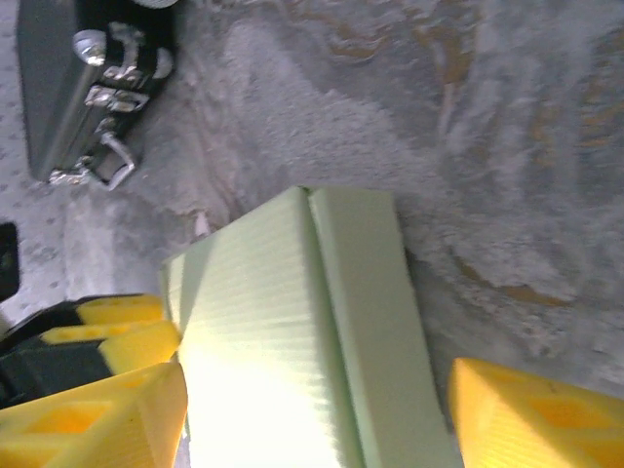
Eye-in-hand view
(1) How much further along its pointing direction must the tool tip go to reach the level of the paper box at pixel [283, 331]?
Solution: Moving straight along its axis, the tool tip reaches the level of the paper box at pixel [283, 331] after 3.2 cm.
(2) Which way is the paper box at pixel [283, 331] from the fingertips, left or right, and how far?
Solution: Seen from the wrist camera, the paper box at pixel [283, 331] is offset from the fingertips by 1.1 cm left.
